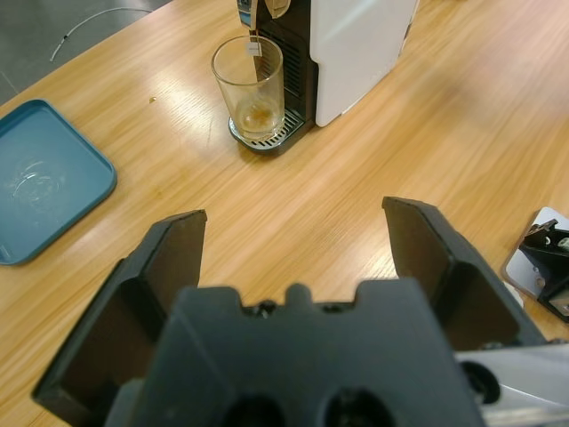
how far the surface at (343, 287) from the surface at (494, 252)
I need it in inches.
6.9in
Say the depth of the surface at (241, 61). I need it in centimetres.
29.0cm
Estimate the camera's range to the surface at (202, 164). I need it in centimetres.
34.6cm
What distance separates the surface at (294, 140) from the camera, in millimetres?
347mm
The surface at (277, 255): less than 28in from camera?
yep
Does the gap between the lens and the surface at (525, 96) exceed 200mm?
yep
